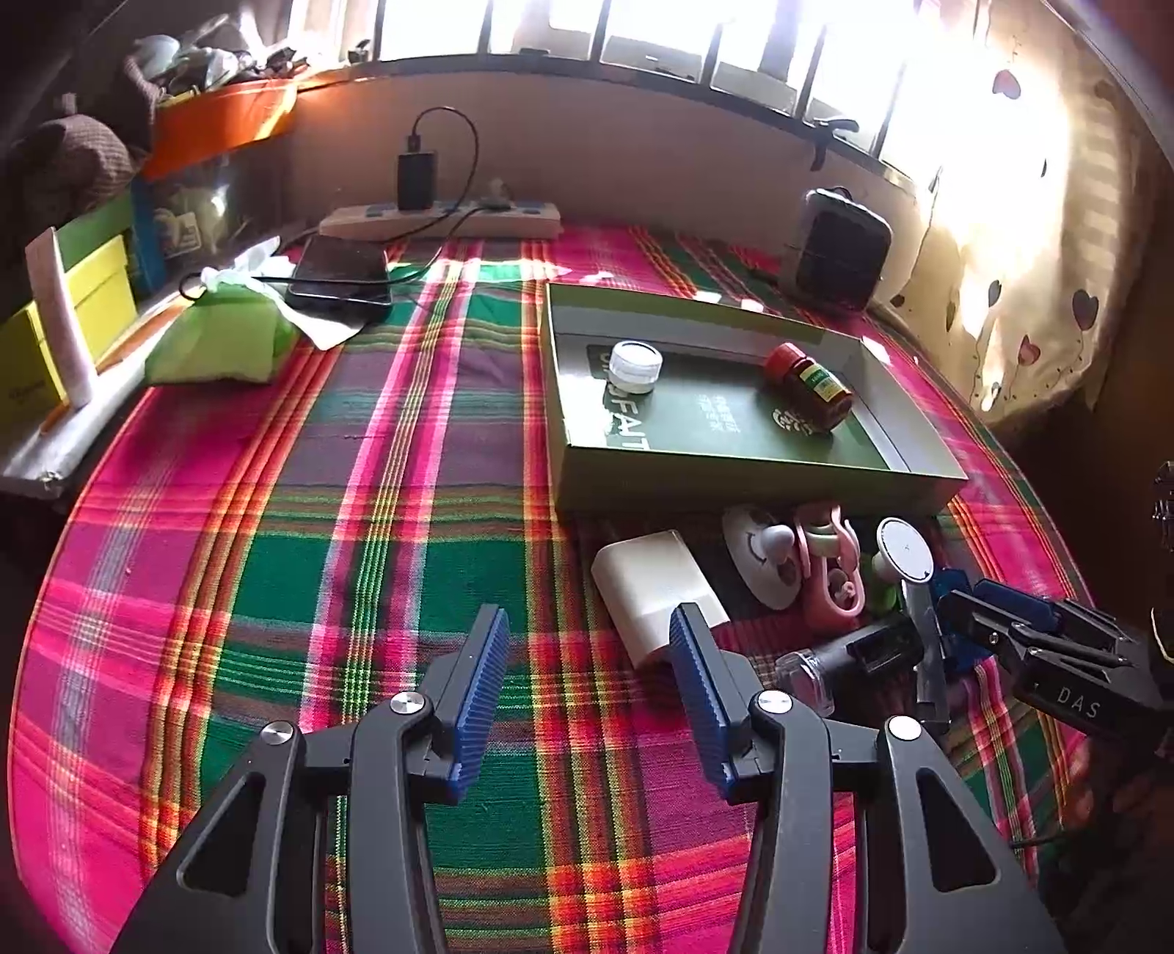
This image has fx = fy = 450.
To find the green tissue pack at [221, 342] in the image after spotting the white round disc at [907, 549], should I look left or right?
Answer:
left
In a NumPy image array indexed as img[row, col] with row 0 at the top, is the row index of the white round disc at [907, 549] larger than that of the red cap at [784, 359]?
Answer:
yes
If the photo were a map with north at the top, would the red cap at [784, 359] be north of the white charger block at [654, 588]?
Answer:
yes
By the rule that equal-sized things look smaller with distance, which of two equal-sized objects at these positions would seem smallest, the red cap at [784, 359] or the power strip at [520, 225]?
Answer:
the power strip
Suppose someone insists the white charger block at [654, 588] is not farther from the camera than the phone at [342, 276]. Are they right or wrong?
Answer:
right
